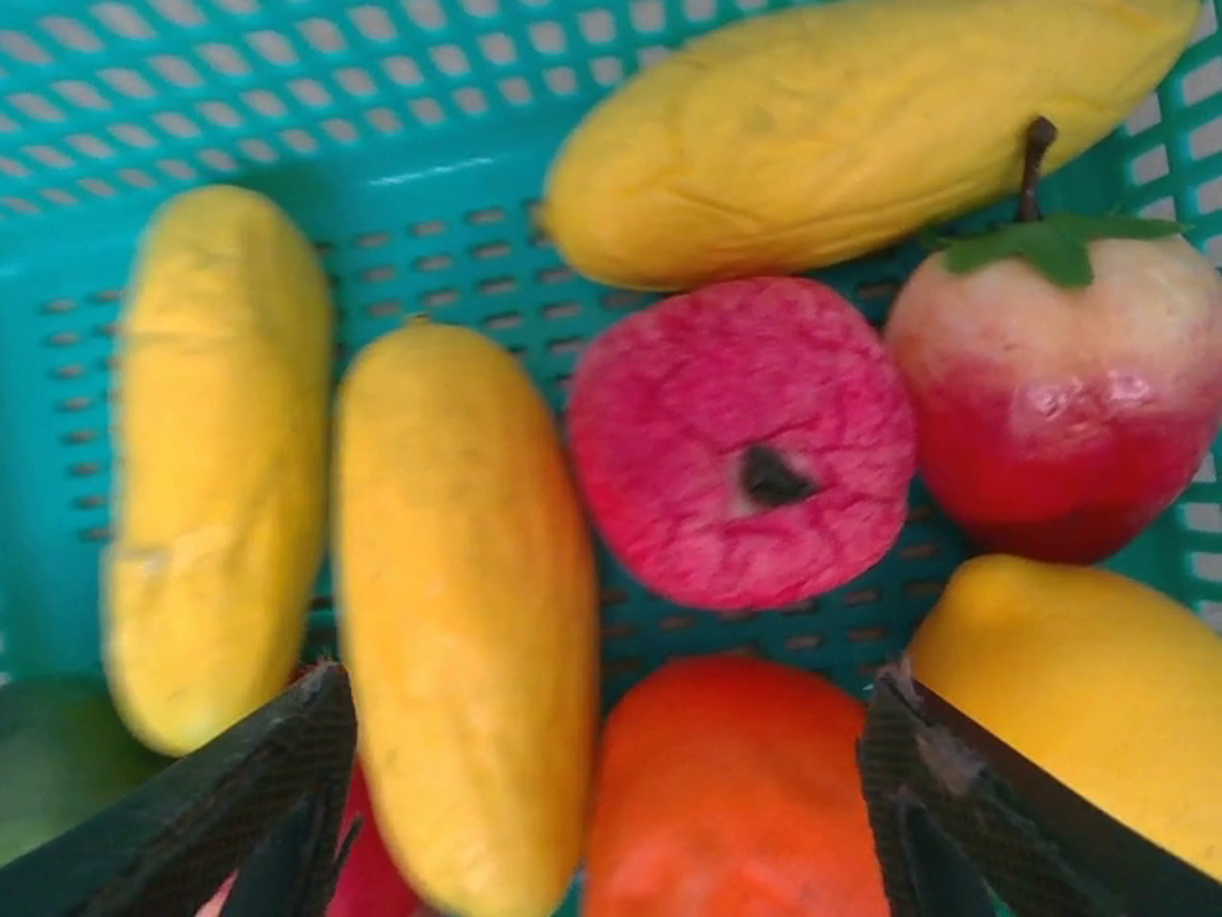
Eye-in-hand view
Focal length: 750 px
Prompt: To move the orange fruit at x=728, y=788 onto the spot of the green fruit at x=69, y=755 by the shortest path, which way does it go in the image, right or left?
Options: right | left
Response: left

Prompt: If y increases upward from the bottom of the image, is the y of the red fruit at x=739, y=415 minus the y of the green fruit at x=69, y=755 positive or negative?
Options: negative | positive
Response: positive

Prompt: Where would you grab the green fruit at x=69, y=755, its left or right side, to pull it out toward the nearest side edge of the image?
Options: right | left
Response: left

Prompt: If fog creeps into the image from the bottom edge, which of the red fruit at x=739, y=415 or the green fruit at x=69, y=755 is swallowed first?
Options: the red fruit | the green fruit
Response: the green fruit

